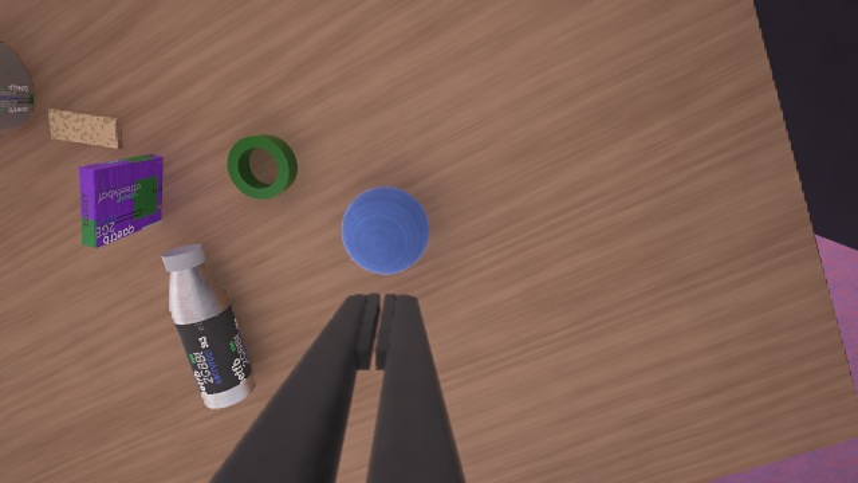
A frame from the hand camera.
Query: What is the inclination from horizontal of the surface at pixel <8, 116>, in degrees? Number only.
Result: 89
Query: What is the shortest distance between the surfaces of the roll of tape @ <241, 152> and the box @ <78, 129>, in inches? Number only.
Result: 3.8
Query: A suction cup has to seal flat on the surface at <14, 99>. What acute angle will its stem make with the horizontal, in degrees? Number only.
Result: 0
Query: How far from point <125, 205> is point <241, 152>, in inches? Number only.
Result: 3.8
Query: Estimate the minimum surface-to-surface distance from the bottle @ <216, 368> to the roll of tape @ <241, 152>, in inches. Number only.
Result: 2.5
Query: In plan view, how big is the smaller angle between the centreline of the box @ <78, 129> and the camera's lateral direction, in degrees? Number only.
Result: 8
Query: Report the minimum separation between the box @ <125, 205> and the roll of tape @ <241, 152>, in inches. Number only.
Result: 2.5
